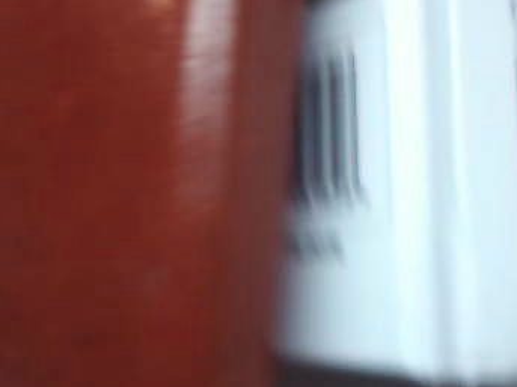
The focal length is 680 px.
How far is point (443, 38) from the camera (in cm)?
9.3
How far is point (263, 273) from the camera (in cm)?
9.1
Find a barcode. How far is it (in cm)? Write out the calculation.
Pixel: (326, 112)
Opposite edges: (329, 56), (329, 205)
Size in pixels = 205 − 56 = 149 px
Physical size ≈ 2.3 cm
Distance from the camera = focal length × physical size / size in pixels = 680 × 2.3 / 149 = 10.5 cm
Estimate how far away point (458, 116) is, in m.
0.092
